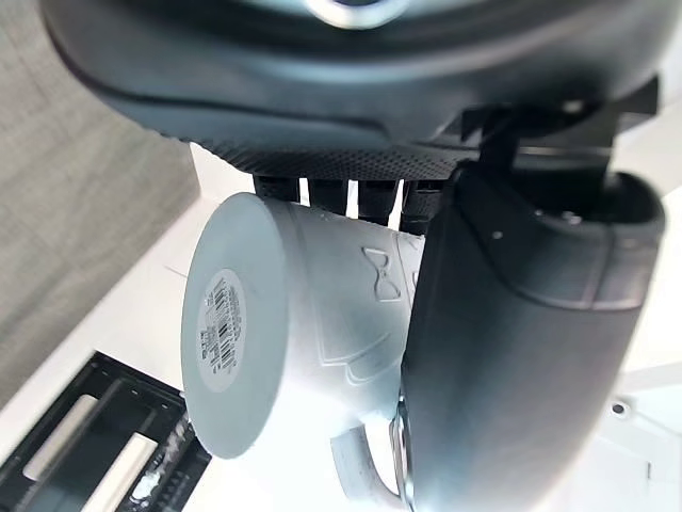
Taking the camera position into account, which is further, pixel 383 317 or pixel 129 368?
pixel 129 368

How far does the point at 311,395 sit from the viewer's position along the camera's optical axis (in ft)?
0.242

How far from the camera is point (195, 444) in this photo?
1.135 m

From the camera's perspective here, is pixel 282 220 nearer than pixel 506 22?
No

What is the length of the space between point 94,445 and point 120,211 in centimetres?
76.3

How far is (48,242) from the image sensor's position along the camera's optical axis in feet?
3.066

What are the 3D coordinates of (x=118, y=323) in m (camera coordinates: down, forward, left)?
(0.211, 1.264, 0.953)

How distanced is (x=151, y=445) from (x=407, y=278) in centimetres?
108.6

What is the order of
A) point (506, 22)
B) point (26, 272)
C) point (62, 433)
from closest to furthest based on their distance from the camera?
point (506, 22) → point (26, 272) → point (62, 433)

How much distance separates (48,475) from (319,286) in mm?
1183

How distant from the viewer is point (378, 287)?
87 mm

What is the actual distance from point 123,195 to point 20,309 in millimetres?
466

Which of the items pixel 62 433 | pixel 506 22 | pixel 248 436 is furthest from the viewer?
pixel 62 433

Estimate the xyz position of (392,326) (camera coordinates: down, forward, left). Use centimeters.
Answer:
(1.5, 8.6, -1.0)

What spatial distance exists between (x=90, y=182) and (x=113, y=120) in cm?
20.5

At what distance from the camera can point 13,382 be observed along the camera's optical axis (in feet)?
3.413

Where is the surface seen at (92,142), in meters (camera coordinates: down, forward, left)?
(-0.371, 0.914, 0.769)

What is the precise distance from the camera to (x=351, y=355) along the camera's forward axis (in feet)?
0.254

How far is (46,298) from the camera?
3.342 feet

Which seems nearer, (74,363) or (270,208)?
(270,208)

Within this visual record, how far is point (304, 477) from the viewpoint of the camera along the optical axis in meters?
0.084

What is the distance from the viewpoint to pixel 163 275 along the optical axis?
54.18 inches
